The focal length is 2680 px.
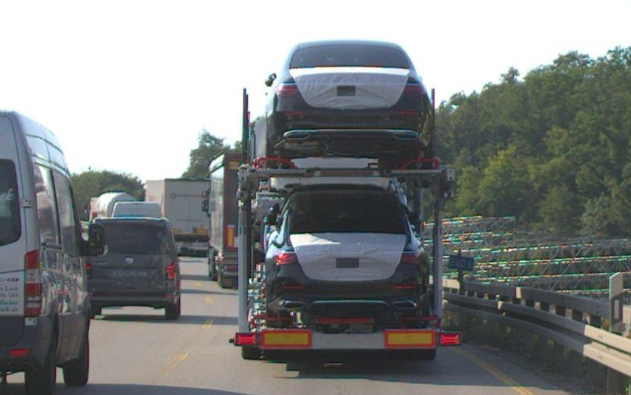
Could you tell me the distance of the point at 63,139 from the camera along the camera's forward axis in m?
24.4

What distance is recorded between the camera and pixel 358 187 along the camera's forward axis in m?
32.8

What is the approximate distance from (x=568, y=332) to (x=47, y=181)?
10.3 metres

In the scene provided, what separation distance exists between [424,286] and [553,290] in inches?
275

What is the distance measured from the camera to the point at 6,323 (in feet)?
73.9

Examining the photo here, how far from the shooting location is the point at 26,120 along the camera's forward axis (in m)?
22.7

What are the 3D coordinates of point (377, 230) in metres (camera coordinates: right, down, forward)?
(0.68, 0.36, 29.58)

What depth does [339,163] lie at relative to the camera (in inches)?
1432

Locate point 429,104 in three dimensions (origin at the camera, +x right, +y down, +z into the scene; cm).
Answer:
(125, -100, 2924)

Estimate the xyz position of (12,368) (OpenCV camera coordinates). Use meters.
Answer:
(-2.67, 1.49, 23.62)

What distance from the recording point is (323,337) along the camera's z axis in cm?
2940

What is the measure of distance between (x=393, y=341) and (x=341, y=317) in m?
1.31

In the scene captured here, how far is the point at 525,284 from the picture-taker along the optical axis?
134ft

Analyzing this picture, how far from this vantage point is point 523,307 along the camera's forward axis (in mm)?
38581

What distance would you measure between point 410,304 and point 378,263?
0.59 meters

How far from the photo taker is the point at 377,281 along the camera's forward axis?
1143 inches
